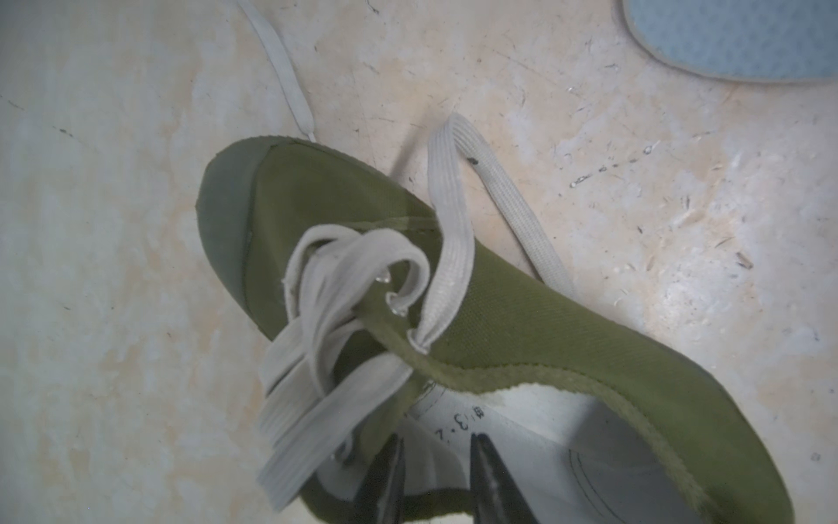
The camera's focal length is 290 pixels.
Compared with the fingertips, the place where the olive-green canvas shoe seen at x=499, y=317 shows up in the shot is higher.
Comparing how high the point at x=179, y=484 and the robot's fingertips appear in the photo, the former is lower.
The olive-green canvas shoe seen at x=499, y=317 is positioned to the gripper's right.
